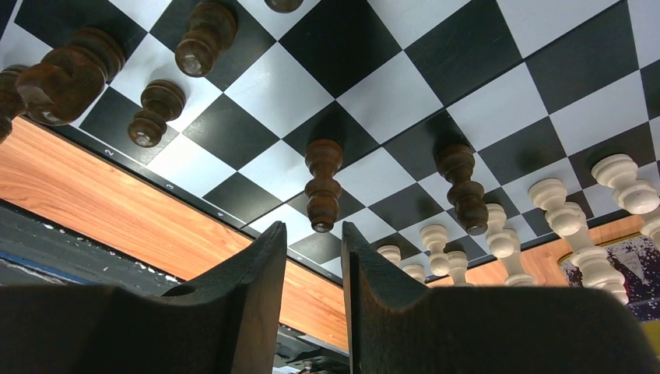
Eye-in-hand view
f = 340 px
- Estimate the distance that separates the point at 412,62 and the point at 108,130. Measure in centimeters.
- ~13.2 cm
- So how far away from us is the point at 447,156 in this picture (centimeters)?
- ~14.8 cm
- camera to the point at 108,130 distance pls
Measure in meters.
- ~0.147 m
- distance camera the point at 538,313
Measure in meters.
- ~0.032 m
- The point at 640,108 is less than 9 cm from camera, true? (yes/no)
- no
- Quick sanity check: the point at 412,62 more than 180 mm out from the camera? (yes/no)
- no
